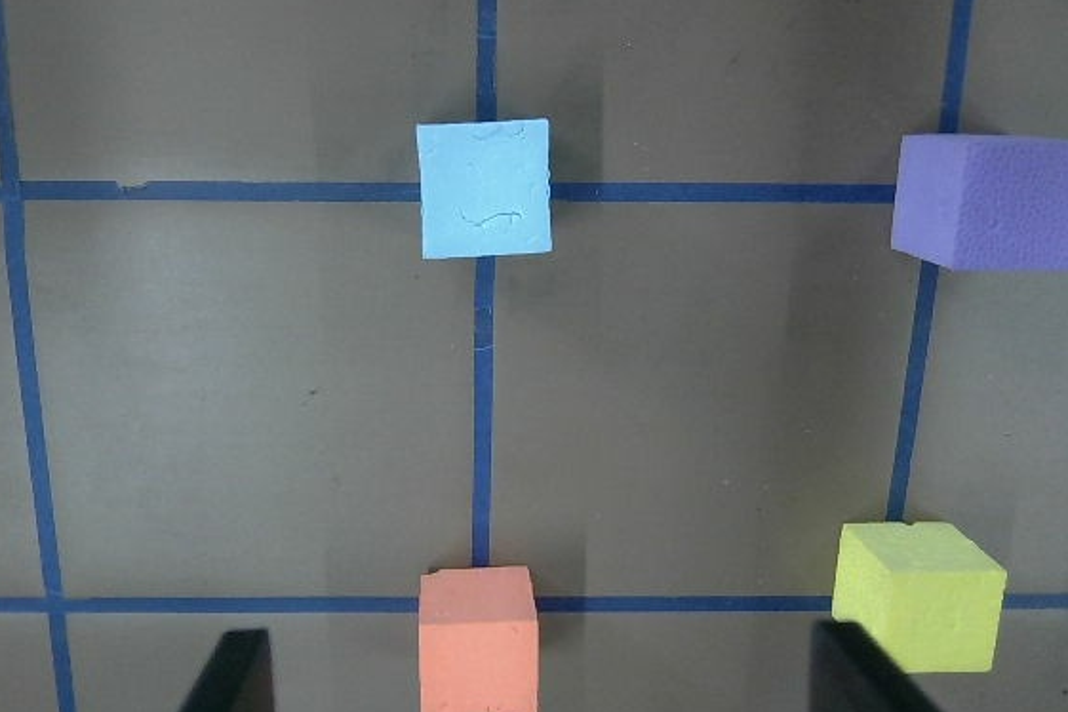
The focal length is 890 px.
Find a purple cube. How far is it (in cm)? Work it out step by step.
Location: (985, 202)
Endpoints: (983, 136), (983, 269)
Span in pixels = 269 - 136 = 133 px
Physical span ~ 6.1 cm
Depth = focal length * physical span / span in pixels = 890 * 6.1 / 133 = 40.8 cm
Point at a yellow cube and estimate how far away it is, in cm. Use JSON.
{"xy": [920, 587], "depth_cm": 45.3}
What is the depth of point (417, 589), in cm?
51.3
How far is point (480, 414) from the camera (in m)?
0.49
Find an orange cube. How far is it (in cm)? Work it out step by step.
Location: (476, 612)
Endpoints: (419, 646), (537, 646)
Span in pixels = 537 - 419 = 118 px
Physical span ~ 6.1 cm
Depth = focal length * physical span / span in pixels = 890 * 6.1 / 118 = 46.0 cm
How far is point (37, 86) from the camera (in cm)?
44.4
